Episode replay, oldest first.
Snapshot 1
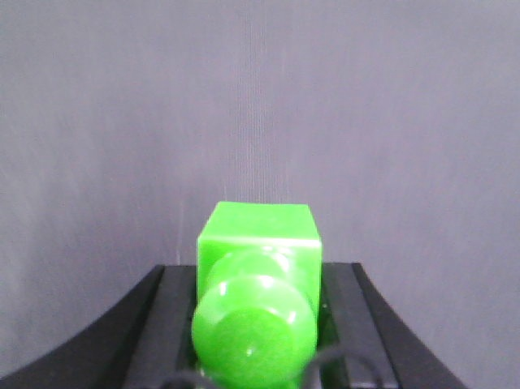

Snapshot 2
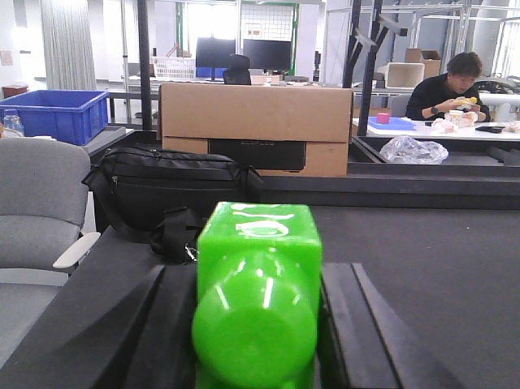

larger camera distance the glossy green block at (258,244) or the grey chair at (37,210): the grey chair
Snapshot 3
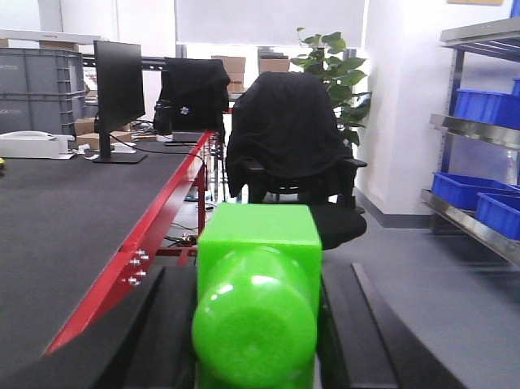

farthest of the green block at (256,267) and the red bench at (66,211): the red bench
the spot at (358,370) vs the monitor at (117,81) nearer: the spot at (358,370)
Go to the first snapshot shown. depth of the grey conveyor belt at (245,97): 0.366m
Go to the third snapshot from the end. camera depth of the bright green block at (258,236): 0.098m
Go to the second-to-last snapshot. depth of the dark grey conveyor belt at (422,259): 0.762m
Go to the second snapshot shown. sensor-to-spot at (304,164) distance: 1.018m
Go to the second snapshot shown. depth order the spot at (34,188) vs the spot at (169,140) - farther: the spot at (34,188)
